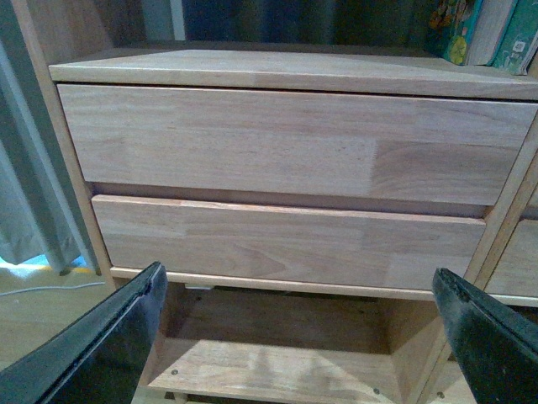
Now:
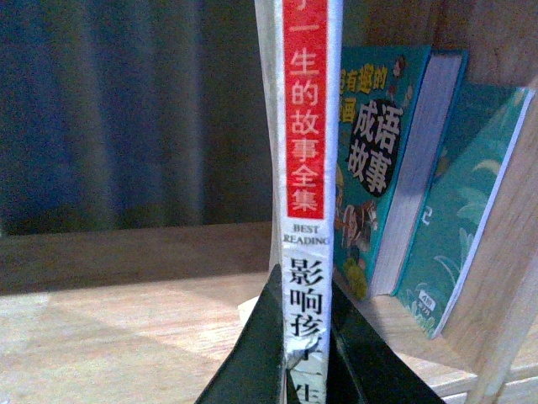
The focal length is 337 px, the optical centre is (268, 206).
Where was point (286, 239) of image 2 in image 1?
moved
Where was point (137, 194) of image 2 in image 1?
[283, 29]
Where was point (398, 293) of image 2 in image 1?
[494, 62]
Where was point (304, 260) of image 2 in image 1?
moved
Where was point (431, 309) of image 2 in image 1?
[521, 50]
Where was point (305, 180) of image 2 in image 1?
out of view
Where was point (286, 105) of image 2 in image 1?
out of view
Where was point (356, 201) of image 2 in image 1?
out of view
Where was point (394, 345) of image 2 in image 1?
[480, 75]
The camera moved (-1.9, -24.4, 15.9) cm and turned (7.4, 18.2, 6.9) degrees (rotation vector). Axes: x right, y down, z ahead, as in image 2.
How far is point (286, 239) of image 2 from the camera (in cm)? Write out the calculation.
Same point in image 1: it moved, so can't triangulate
Depth ≈ 6.6 cm
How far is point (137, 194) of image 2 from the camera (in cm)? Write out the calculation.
Same point in image 1: (283, 29)
Lens distortion: small
Without the rotation = (283, 29) rotated by (-7.4, -18.2, -6.9) degrees = (157, 81)
Shift in y = 81 - 194 = -113 px
Pixels from centre = 81 - 206 = -125 px
Depth = (focal length * move down - pixels from centre * move ahead) / shift = (337 * (-24.4) - (-125) * 15.9) / (-113) = (-8222.8 - (-1987.5)) / (-113) = -6235.3 / (-113) = 55.2 cm
